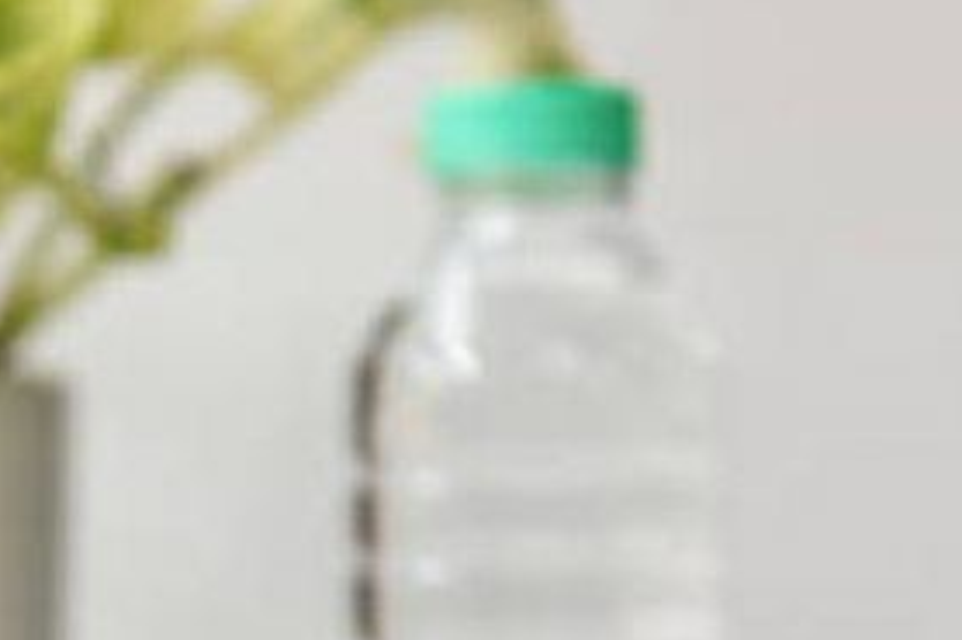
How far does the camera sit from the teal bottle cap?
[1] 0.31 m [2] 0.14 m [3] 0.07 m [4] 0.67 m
4
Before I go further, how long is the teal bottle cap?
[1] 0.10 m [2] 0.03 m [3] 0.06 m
2
